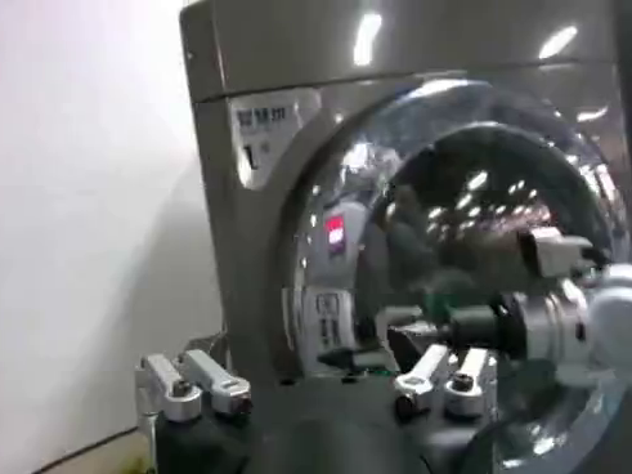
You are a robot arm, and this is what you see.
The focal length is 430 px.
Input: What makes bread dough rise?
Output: Usually yeast.
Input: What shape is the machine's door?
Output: The door is round.
Input: Please compute the straight-line distance between the point at (x=37, y=420) and the door @ (x=332, y=193). Report lengths in inches. No need to be exact.
Output: Around 45 inches
Input: Depth estimate for the door @ (x=332, y=193), please. Report lengths in inches. No need to be exact.
Output: Around 22 inches
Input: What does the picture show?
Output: A gripper is in front of a grey front-loading machine with a shiny door, and part of a robot arm is visible at the right.
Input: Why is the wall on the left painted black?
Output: It isn't black; it's white.
